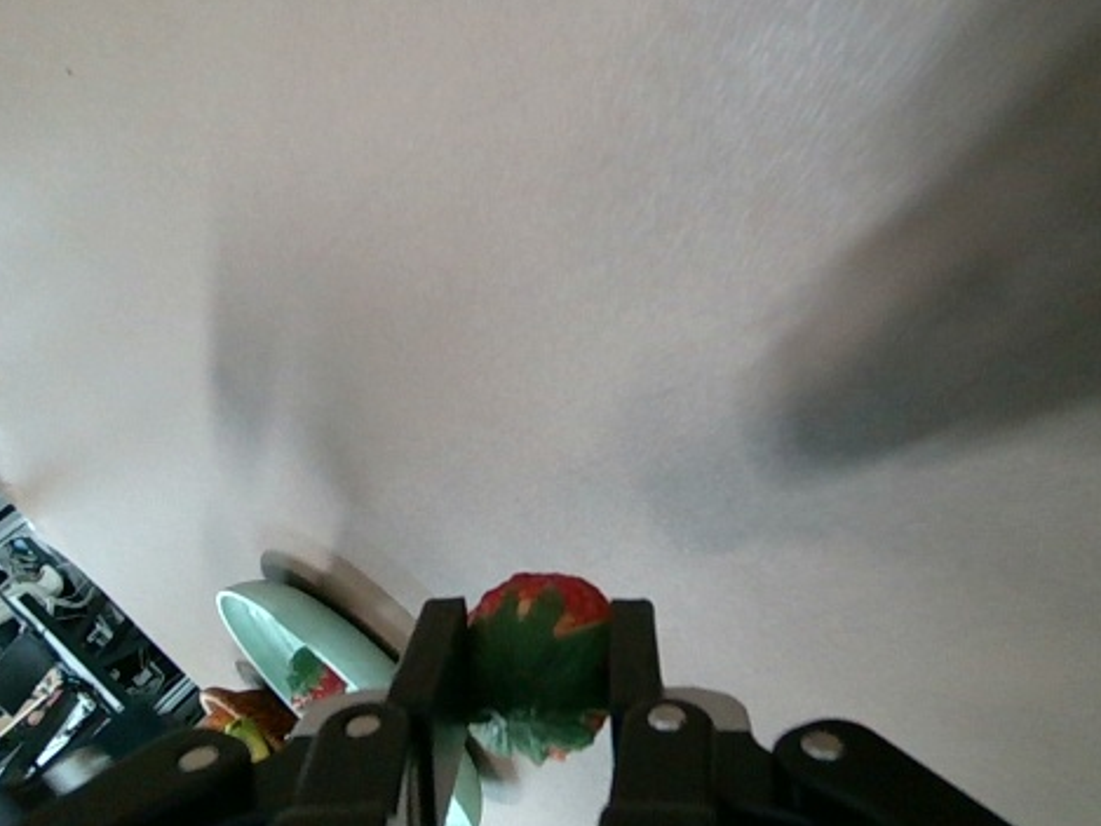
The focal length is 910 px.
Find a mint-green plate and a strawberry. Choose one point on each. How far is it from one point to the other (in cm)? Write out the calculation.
Mint-green plate: at (273, 618), depth ≈ 44.5 cm
Strawberry: at (538, 630), depth ≈ 15.2 cm
Offset in the image plane ≈ 17.7 cm
Depth offset = 44.5 - 15.2 = 29.3 cm
Straight-line distance = sqrt(offset in the image plane^2 + depth offset^2) = sqrt(17.7^2 + 29.3^2) = 34.2 cm
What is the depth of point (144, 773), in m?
0.107
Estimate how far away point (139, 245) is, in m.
0.333
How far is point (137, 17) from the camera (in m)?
0.239
